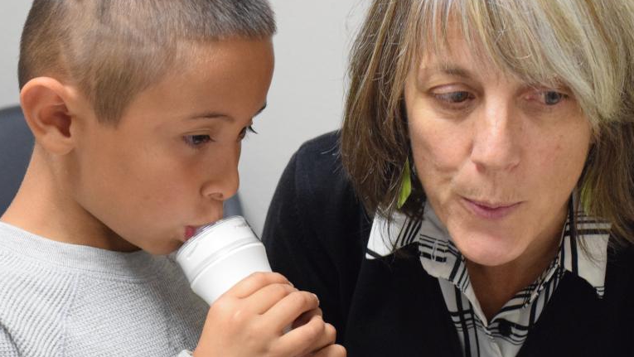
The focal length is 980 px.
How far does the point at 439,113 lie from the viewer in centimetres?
92

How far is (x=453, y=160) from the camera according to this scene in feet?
3.00

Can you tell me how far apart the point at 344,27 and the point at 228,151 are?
3.02 feet

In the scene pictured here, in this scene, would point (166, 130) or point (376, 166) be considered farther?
point (376, 166)

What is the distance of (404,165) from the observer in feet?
3.57

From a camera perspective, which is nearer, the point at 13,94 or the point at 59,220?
the point at 59,220

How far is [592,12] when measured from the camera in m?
0.89

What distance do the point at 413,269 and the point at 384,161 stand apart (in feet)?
0.44

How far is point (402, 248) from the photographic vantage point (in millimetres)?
1112

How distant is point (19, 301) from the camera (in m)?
0.80

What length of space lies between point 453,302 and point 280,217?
233 mm

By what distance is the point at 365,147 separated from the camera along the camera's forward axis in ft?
3.53

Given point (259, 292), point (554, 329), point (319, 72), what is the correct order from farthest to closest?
point (319, 72)
point (554, 329)
point (259, 292)

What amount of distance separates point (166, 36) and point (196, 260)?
0.61ft

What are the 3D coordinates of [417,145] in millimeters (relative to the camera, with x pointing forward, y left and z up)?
(960, -98, 32)

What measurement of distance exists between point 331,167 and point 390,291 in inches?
6.8

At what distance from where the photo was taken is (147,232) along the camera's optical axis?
85 centimetres

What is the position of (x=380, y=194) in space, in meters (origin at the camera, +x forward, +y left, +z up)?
(1.11, -0.07, -0.02)

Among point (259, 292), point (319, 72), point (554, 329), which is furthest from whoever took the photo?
point (319, 72)

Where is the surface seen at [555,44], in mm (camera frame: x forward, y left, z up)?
(868, -212, 119)

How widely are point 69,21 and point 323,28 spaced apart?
3.03 feet

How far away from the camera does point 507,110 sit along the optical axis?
883 millimetres

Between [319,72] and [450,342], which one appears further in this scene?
[319,72]
